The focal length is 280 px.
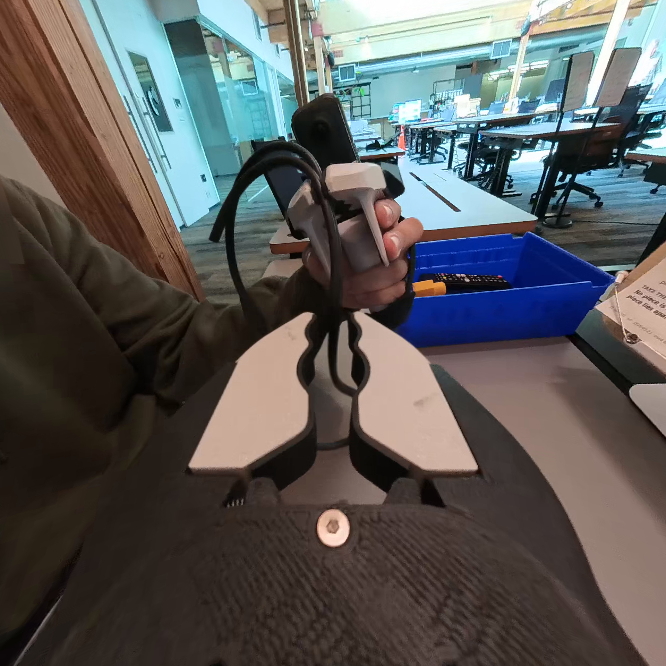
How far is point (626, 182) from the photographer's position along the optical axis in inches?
142.36

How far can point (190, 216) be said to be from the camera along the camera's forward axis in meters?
4.264

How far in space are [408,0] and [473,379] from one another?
7215 millimetres

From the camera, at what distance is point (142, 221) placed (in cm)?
77.1

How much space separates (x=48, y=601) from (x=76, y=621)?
352 mm

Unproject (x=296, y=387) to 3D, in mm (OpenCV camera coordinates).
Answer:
(-11, 17, 84)

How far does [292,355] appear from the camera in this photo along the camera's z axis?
0.323 ft

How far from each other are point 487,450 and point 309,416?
4.5cm

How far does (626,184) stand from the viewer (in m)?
3.536

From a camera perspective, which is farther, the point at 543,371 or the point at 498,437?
the point at 543,371

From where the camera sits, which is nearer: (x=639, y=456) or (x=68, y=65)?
(x=639, y=456)

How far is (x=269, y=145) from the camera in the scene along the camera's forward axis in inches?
5.50

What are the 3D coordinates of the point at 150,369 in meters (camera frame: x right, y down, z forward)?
(-0.246, 0.049, 0.376)

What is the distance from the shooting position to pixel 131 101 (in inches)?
127.22

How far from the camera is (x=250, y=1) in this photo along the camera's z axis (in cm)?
484.3

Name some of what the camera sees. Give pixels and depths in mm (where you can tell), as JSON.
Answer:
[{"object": "yellow connector", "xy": [428, 288], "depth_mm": 525}, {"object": "cable", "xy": [333, 274]}, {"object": "remote", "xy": [468, 281], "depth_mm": 543}, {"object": "table", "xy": [522, 414], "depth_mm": 345}]

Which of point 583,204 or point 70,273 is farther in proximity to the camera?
point 583,204

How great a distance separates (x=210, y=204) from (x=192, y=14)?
233.9cm
